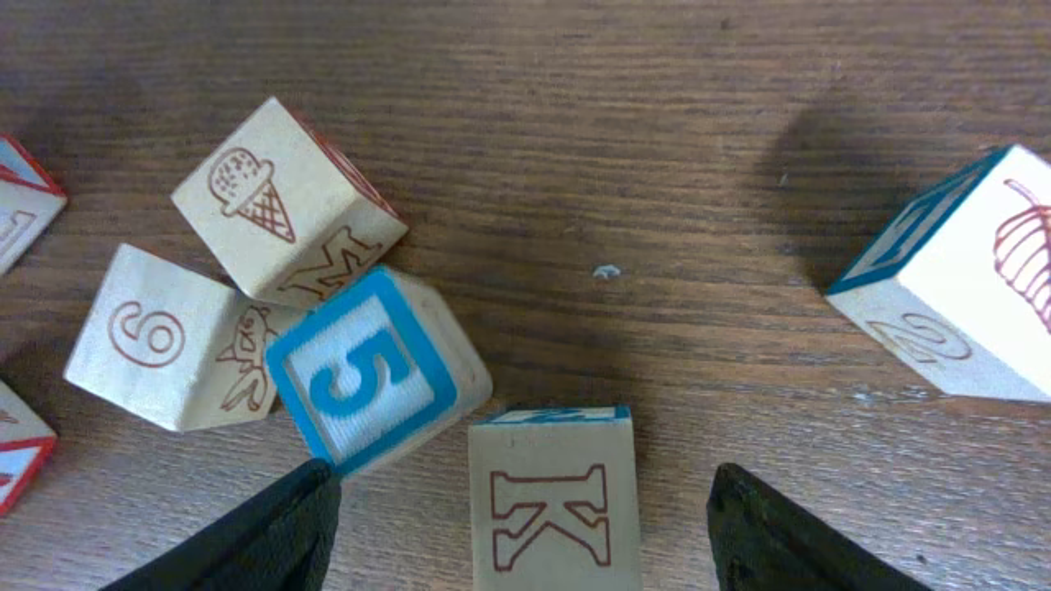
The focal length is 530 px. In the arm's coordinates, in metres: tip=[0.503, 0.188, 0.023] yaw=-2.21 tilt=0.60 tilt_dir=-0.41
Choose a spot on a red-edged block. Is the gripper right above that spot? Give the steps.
Red-edged block: at (27, 435)
Going straight down, the gripper lands at: (519, 489)
Error right in the image ≈ -0.130 m
Error up in the image ≈ 0.003 m
Image right, in the arm's axes = (cos(yaw), sin(yaw)) = (cos(-2.21), sin(-2.21)) = (-0.597, -0.803)
Image up, in the arm's axes = (-sin(yaw), cos(yaw)) = (0.803, -0.597)
Move = error right × image right + error up × image up = -0.130 × (-0.597, -0.803) + 0.003 × (0.803, -0.597) = (0.080, 0.103) m
New position = tip + move = (0.503, 0.188) + (0.080, 0.103) = (0.583, 0.291) m
Distance to move = √(0.080² + 0.103²) = 0.130 m
Lined up (within 0.02 m)? 0.130 ≥ 0.02, so no
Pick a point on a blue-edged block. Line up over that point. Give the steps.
Blue-edged block: at (378, 368)
Going straight down, the gripper lands at: (519, 489)
Error right in the image ≈ -0.026 m
Error up in the image ≈ 0.020 m
Image right, in the arm's axes = (cos(yaw), sin(yaw)) = (cos(-2.21), sin(-2.21)) = (-0.597, -0.803)
Image up, in the arm's axes = (-sin(yaw), cos(yaw)) = (0.803, -0.597)
Move = error right × image right + error up × image up = -0.026 × (-0.597, -0.803) + 0.020 × (0.803, -0.597) = (0.032, 0.009) m
New position = tip + move = (0.503, 0.188) + (0.032, 0.009) = (0.535, 0.197) m
Distance to move = √(0.032² + 0.009²) = 0.033 m
Lined up already (within 0.02 m)? 0.033 ≥ 0.02, so no
